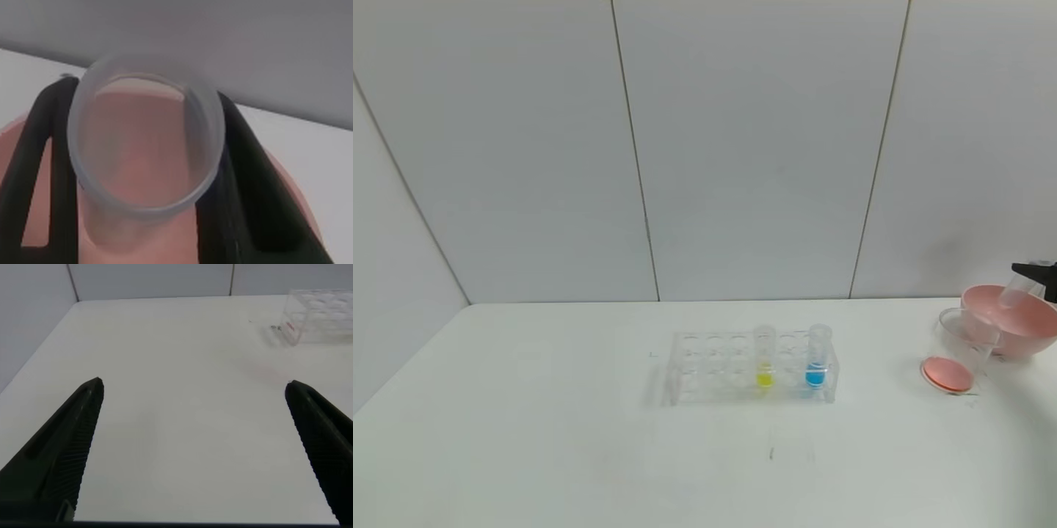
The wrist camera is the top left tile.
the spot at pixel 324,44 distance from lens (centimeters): 26.5
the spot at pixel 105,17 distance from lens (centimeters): 27.3
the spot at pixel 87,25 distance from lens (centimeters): 28.1
